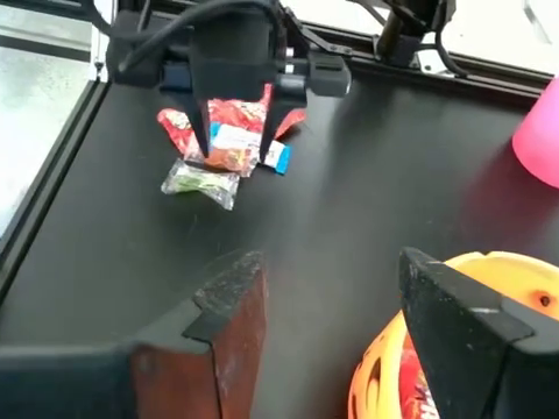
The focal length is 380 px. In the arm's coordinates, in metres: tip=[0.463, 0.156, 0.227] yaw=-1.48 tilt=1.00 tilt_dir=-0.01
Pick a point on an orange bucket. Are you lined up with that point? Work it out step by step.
Orange bucket: at (530, 285)
Going straight down, the gripper lands at: (265, 404)
Gap right in the picture ≈ 0.165 m
Gap up in the picture ≈ 0.058 m
Picture right, in the arm's axes = (cos(yaw), sin(yaw)) = (cos(-1.48), sin(-1.48)) = (0.091, -0.996)
Picture up, in the arm's axes = (-sin(yaw), cos(yaw)) = (0.996, 0.091)
Move = gap right * picture right + gap up * picture up = 0.165 * (0.091, -0.996) + 0.058 * (0.996, 0.091) = (0.073, -0.159) m
Goal = tip + move = (0.463, 0.156) + (0.073, -0.159) = (0.536, -0.003) m
Length of the move = sqrt(0.073^2 + (-0.159)^2) = 0.175 m
Lined up (within 0.02 m)? 0.175 >= 0.02, so no
